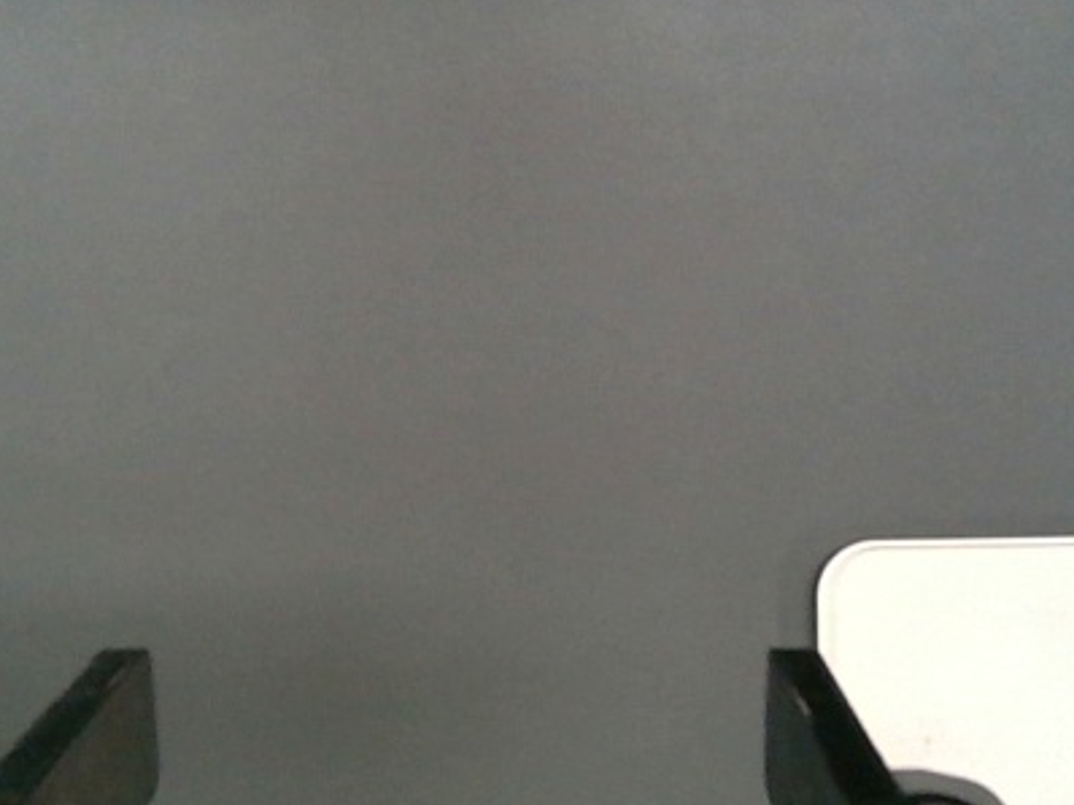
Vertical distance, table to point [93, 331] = 0.0 centimeters
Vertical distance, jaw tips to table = 47.1 centimeters
